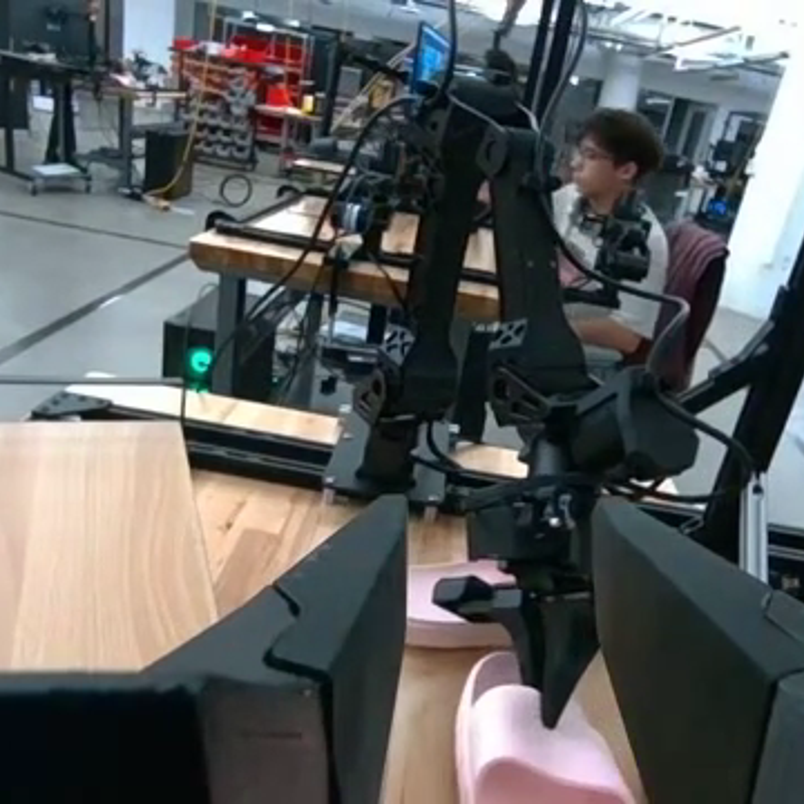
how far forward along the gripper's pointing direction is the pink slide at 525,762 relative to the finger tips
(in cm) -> Estimated 22.6 centimeters.
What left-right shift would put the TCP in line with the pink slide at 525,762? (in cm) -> It comes to 3.6 centimeters to the right.
